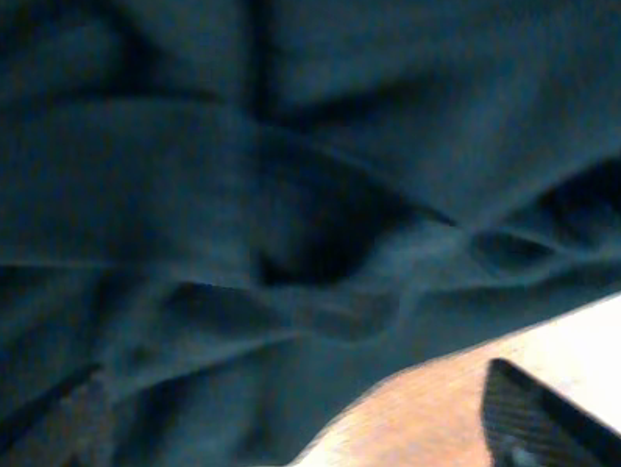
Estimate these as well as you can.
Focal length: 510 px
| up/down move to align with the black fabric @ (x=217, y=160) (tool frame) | up: 3.3 centimetres |
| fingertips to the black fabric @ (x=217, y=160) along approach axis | 3.2 centimetres |
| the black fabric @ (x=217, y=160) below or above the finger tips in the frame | above |
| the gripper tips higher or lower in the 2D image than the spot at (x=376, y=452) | higher |
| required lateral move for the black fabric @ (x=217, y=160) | left |
